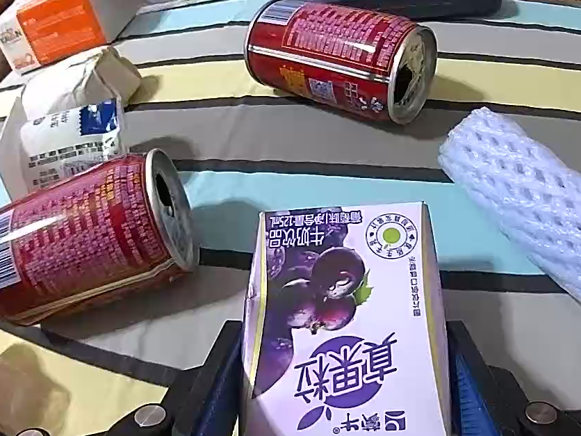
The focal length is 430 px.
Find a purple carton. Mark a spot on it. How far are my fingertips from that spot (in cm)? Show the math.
Where the fingertips would meet: at (341, 344), depth ≈ 12.9 cm
Purple carton: at (347, 359), depth ≈ 9.6 cm
Ahead = object depth - fingertip depth = 9.6 - 12.9 = -3.3 cm
Right of the fingertips ≈ 0.1 cm
Down from the fingertips ≈ -0.6 cm
Distance = sqrt(ahead^2 + right^2 + down^2) = sqrt((-3.3)^2 + 0.1^2 + (-0.6)^2) = 3.4 cm
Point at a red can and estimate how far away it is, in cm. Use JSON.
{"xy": [370, 65], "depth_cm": 16.7}
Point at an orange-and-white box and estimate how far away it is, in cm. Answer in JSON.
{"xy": [76, 11], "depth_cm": 27.4}
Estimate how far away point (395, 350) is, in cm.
9.5
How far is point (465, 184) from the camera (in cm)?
15.7
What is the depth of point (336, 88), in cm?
18.2
